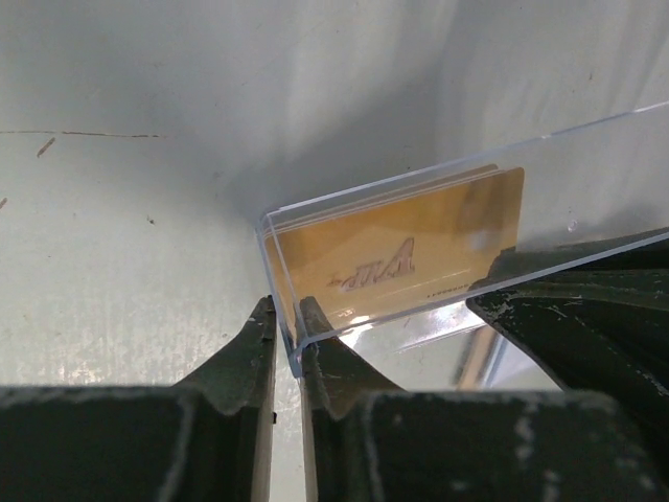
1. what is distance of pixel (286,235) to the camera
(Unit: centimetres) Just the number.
15.2
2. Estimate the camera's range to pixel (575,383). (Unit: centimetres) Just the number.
14.6
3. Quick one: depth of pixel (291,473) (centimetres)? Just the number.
24.8
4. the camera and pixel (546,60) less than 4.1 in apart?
no
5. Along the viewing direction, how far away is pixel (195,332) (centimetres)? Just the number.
16.3
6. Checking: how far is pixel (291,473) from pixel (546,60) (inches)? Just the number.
9.3
